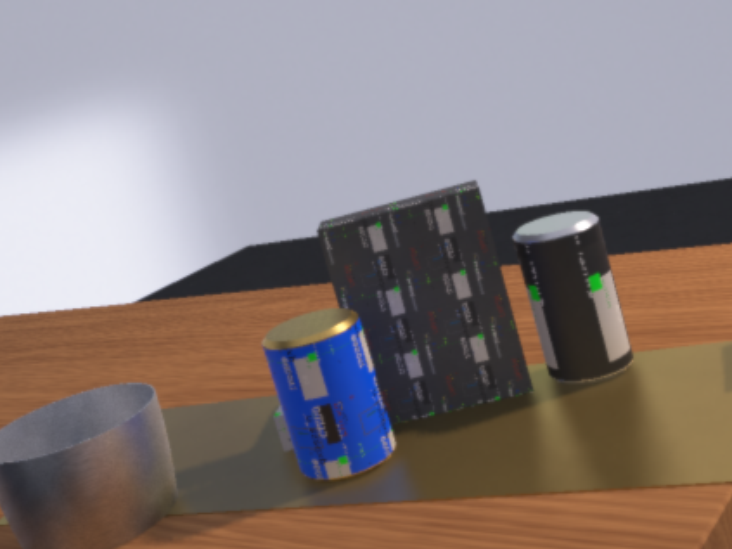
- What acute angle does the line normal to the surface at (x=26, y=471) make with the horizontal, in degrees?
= 2
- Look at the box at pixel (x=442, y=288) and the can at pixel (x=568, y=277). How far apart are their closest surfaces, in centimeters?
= 1.5
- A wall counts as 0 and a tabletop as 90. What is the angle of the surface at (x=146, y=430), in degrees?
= 2
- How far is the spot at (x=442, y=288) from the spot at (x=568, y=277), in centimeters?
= 9.5
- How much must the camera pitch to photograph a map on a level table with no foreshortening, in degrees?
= 77
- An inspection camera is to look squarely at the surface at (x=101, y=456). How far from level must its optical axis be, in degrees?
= 2
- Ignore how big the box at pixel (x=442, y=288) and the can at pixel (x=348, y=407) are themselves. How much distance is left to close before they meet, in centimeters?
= 1.7
